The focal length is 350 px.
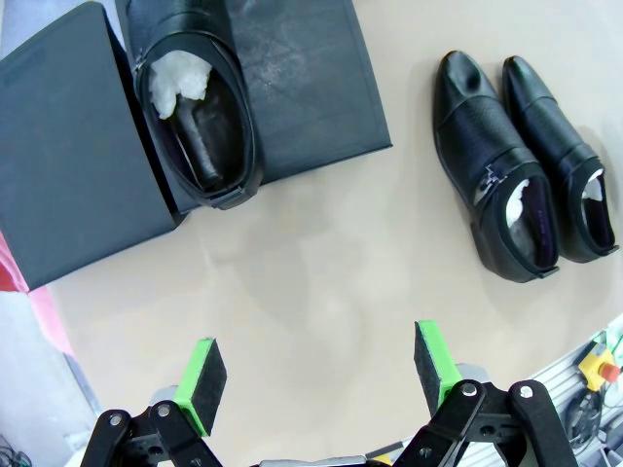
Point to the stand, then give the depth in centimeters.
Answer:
(68, 164), 28.2 centimeters

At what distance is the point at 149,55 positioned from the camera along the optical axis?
0.191 m

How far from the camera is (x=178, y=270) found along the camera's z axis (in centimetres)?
38.4

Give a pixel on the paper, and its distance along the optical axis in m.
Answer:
(175, 79), 0.232 m

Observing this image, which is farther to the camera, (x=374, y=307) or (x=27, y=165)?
(x=374, y=307)

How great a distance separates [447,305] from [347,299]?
126 millimetres

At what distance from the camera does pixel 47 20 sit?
1.087ft

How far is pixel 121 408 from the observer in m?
0.397

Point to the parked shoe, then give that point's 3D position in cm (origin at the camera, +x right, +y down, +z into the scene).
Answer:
(209,29), at (-7.1, -14.3, 20.3)

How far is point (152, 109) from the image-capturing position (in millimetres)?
228

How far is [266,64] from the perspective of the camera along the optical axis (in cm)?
28.4

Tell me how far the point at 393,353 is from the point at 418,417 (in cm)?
11.0

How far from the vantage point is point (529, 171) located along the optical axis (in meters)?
0.298

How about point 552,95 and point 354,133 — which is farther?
point 552,95

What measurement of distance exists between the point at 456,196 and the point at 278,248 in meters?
0.216

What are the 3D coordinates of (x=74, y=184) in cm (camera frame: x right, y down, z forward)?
(-23.6, -5.5, 28.9)

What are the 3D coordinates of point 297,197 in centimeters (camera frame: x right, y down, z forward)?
(-1.8, -4.6, 38.4)

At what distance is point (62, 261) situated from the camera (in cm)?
30.9

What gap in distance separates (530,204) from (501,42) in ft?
0.758

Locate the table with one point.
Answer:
(312,292)
